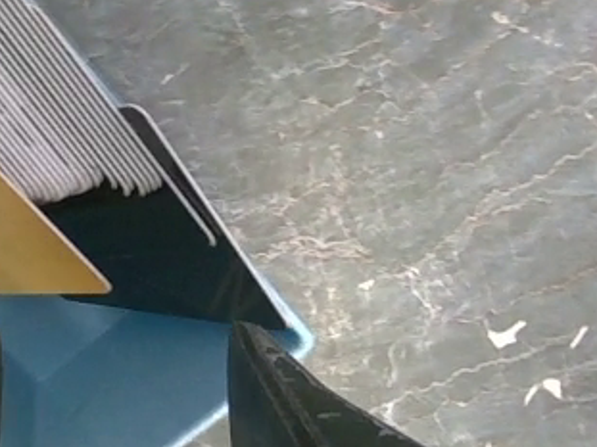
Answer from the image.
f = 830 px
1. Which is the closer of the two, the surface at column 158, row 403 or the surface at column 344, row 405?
The surface at column 344, row 405.
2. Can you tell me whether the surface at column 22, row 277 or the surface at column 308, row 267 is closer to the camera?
The surface at column 22, row 277.
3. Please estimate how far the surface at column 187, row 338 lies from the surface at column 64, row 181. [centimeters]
6.0 cm.
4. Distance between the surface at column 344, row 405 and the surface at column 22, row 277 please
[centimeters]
8.5 cm.
